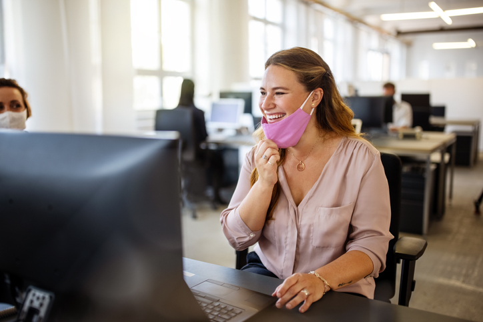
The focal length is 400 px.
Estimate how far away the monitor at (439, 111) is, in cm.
744.5
